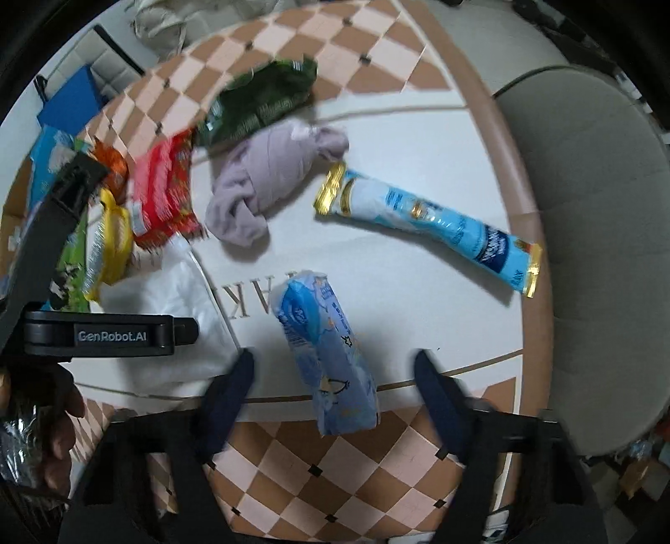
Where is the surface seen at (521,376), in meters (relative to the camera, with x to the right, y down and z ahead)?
(0.171, 0.083, 0.173)

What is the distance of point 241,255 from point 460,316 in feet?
0.60

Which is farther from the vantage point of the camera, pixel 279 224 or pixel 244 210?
pixel 279 224

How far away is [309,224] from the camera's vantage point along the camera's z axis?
7.68 inches

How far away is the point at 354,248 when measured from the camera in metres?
0.19

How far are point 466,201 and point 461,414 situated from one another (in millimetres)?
166

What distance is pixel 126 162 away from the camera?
0.714ft

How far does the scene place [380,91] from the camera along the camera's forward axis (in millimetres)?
181

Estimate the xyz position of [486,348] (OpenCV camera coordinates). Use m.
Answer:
(0.127, 0.053, 0.178)

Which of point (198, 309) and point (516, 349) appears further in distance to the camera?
point (198, 309)

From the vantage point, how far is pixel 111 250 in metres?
0.20

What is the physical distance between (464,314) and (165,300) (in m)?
0.27

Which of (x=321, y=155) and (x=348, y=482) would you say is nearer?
(x=321, y=155)

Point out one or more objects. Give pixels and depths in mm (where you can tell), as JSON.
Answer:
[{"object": "grey chair seat", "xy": [594, 250]}, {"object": "light blue tissue pack", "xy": [327, 351], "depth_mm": 155}]

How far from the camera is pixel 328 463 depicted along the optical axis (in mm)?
202

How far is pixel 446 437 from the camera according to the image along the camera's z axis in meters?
0.07

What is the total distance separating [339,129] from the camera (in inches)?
7.36

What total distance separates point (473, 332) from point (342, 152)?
0.17 meters
